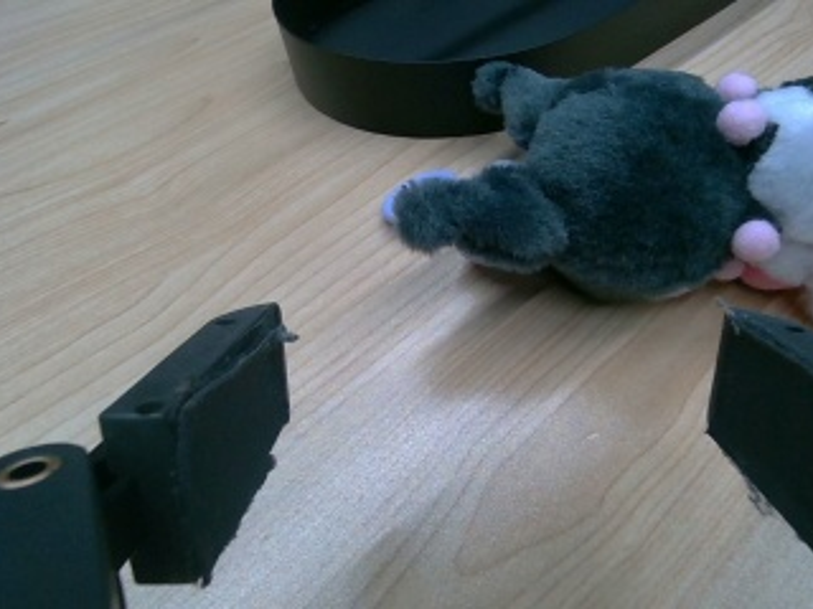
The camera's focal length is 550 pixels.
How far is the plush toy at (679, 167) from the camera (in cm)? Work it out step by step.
True size ≈ 5.6 cm
Edge pixels: (663, 296), (691, 77)
Size in pixels = √((691 − 663)² + (296 − 77)²) = 221 px
Distance = focal length × true size ÷ size in pixels = 550 × 5.6 ÷ 221 = 13.9 cm
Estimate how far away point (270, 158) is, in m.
0.22
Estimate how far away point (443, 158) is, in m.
0.21
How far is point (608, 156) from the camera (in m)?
0.13
